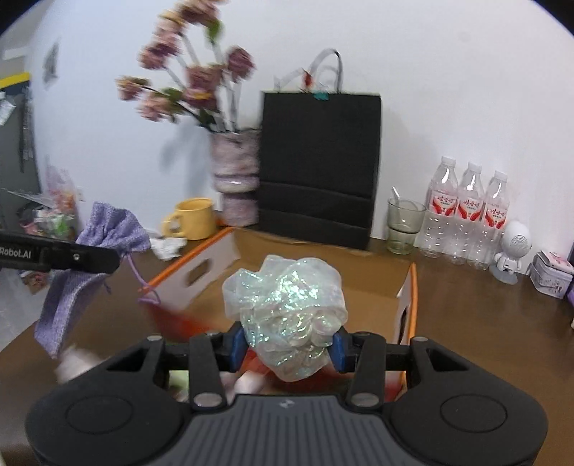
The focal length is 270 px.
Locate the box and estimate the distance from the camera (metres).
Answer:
(373,283), 0.427 metres

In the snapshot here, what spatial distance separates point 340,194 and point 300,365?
445 millimetres

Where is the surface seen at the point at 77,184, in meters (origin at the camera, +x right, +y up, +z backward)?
(-1.285, 0.450, -1.211)

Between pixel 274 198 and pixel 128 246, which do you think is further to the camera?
pixel 274 198

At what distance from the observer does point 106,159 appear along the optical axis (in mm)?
978

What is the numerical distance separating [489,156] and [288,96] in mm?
454

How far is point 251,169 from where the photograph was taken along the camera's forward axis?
23.48 inches

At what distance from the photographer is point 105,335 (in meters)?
0.334

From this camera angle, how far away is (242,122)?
64.3 cm

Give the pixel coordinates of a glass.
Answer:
(404, 226)

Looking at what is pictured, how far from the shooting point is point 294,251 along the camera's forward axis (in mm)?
461

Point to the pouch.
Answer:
[73,295]

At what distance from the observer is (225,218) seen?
67.3 cm

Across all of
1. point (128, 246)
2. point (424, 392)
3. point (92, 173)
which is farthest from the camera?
point (92, 173)

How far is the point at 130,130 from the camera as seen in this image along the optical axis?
0.837m

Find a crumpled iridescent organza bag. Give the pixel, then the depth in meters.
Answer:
[287,308], 0.124 meters

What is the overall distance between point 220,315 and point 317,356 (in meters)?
0.298

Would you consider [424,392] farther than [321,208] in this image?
No

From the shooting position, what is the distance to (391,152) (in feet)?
1.750

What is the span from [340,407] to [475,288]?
21.16 inches

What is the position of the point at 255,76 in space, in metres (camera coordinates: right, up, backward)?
(-0.084, 0.465, -0.567)
